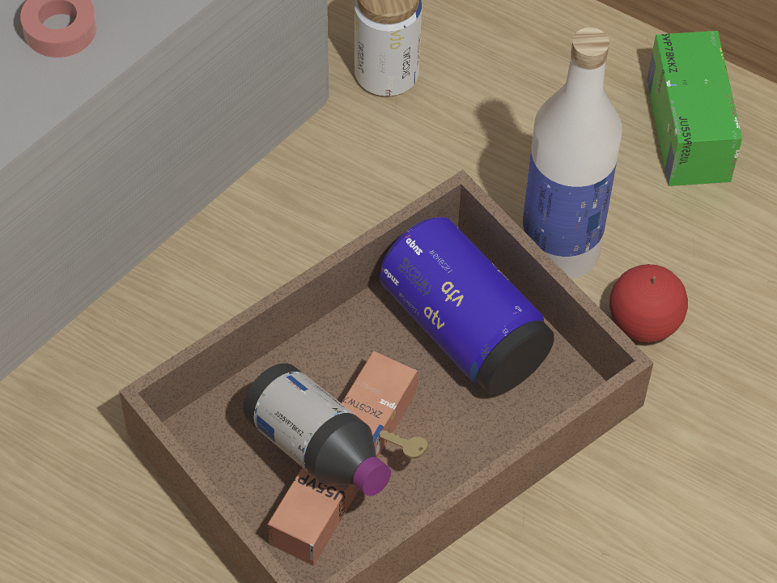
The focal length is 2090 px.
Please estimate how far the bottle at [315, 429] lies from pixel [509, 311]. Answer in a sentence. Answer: The bottle at [315, 429] and pixel [509, 311] are 0.21 meters apart.
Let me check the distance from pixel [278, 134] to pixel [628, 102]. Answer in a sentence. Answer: The actual distance between pixel [278, 134] and pixel [628, 102] is close to 0.35 meters.
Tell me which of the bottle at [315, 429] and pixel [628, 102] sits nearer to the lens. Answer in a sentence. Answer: In the comparison between the bottle at [315, 429] and pixel [628, 102], the closer to the camera is the bottle at [315, 429].
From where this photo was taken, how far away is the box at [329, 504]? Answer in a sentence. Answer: The photo places the box at [329, 504] at a depth of 1.77 meters.
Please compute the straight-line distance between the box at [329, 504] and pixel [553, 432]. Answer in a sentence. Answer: The box at [329, 504] and pixel [553, 432] sit about 0.20 meters from each other.
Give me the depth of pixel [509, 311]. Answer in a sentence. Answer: In this image, the depth of pixel [509, 311] is roughly 1.82 meters.
